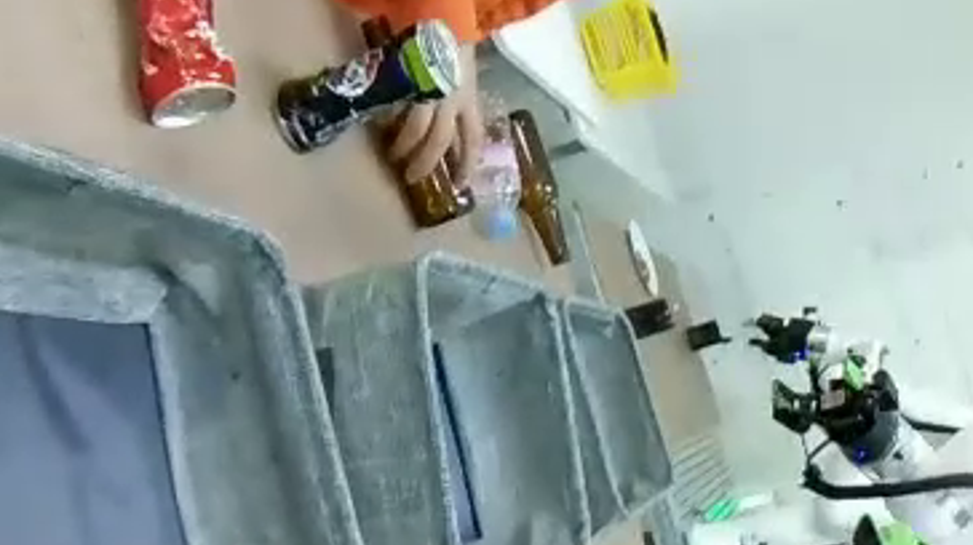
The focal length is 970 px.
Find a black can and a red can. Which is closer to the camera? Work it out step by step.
Black can: pixel (407, 70), depth: about 64.3 cm
Red can: pixel (188, 76), depth: about 50.3 cm
Depths: 50.3 < 64.3
Answer: red can
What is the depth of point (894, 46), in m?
3.275
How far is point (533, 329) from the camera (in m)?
0.785
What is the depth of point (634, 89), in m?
2.570
